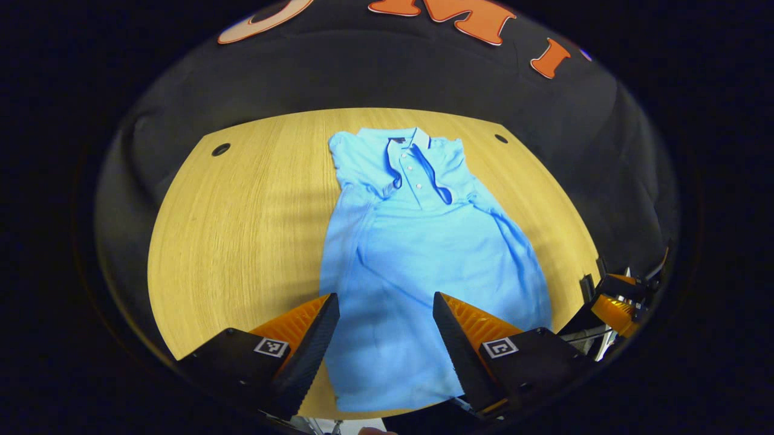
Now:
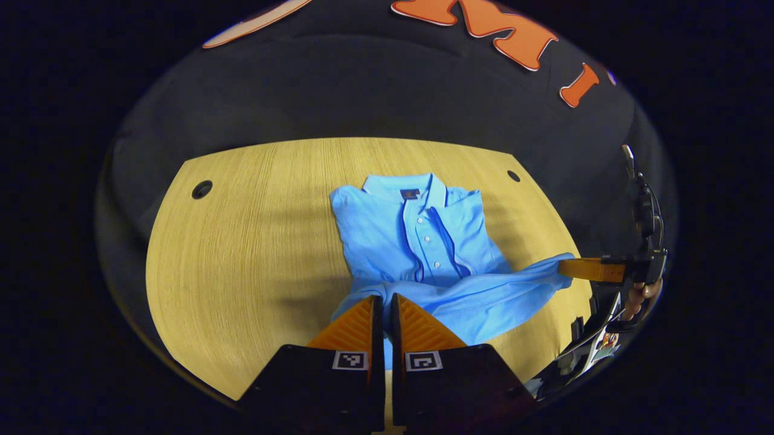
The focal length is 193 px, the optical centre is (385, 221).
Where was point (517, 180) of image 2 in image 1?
[505, 142]
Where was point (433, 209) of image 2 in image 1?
[415, 147]
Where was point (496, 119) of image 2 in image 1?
[475, 87]
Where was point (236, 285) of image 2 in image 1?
[240, 206]
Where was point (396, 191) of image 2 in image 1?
[385, 138]
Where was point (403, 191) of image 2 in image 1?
[390, 138]
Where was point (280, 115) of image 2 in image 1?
[289, 91]
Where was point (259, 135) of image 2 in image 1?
[270, 109]
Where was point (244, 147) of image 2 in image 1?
[257, 120]
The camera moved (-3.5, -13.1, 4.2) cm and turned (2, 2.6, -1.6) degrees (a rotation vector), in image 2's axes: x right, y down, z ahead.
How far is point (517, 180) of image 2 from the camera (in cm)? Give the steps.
Match in image 1: (505, 142)
Lens distortion: too large to triangulate
Estimated depth ≈ 52.5 cm
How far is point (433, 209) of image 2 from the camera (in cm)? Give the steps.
Match in image 1: (415, 147)
Lens distortion: too large to triangulate
Estimated depth ≈ 33.2 cm
